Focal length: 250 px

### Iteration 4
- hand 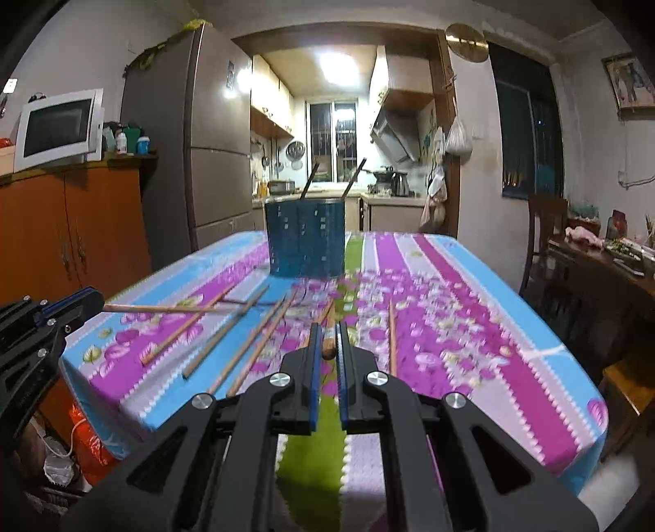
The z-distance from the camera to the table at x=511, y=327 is 27cm.
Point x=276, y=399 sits 7cm from the camera.

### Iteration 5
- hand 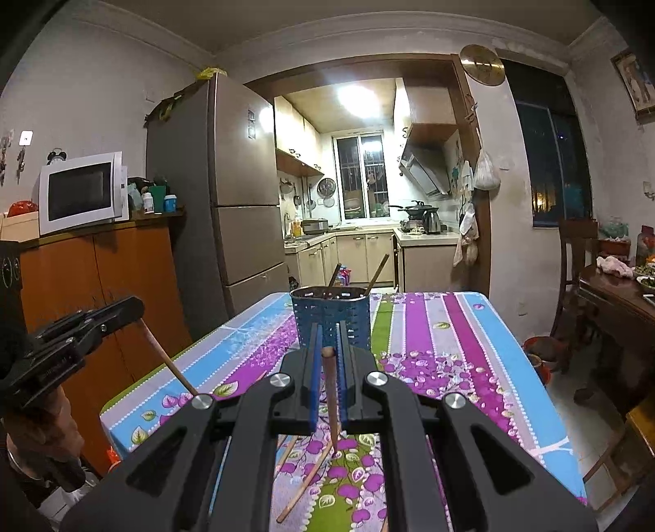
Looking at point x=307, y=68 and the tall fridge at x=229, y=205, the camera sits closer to the tall fridge at x=229, y=205.

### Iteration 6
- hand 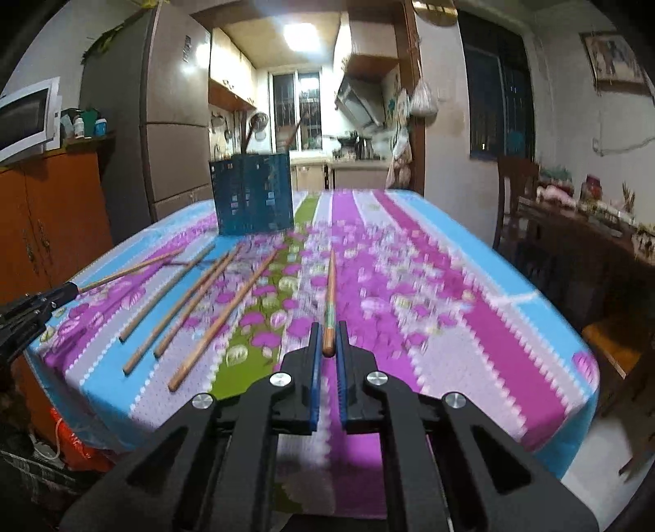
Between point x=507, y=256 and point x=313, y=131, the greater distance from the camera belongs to point x=313, y=131.
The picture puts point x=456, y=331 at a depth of 19cm.

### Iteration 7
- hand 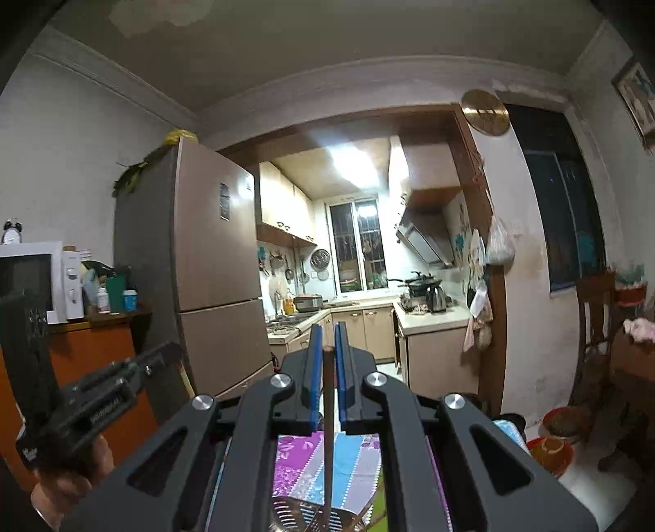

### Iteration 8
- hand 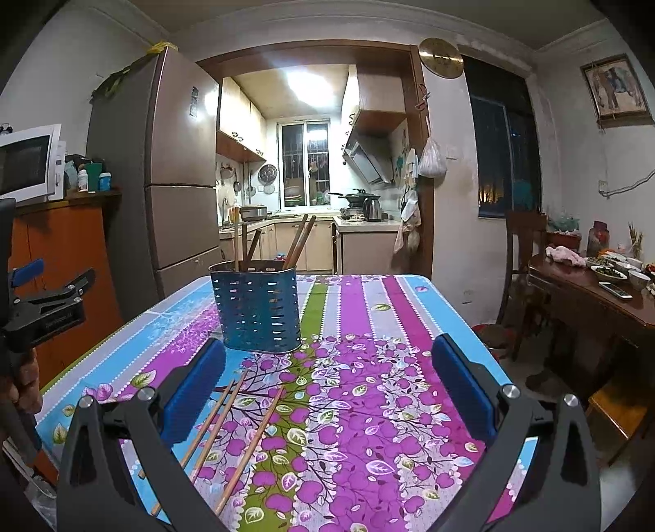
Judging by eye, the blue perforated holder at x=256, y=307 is 38cm from the camera.
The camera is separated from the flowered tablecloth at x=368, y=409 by 27cm.

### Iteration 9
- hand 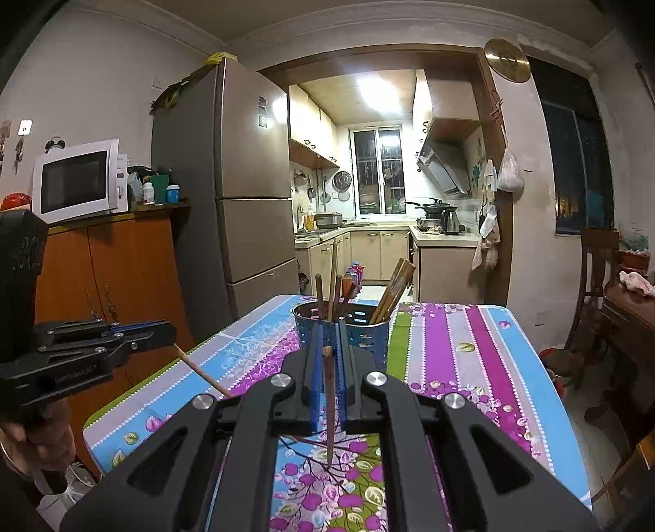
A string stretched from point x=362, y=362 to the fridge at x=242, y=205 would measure 105cm.
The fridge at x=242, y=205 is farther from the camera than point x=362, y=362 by 92cm.
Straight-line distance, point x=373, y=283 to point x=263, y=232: 236cm.
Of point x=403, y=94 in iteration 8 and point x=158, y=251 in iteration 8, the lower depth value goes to point x=158, y=251 in iteration 8.
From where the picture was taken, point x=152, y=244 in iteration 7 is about 82cm away.
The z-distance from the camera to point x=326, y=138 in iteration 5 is 350cm.
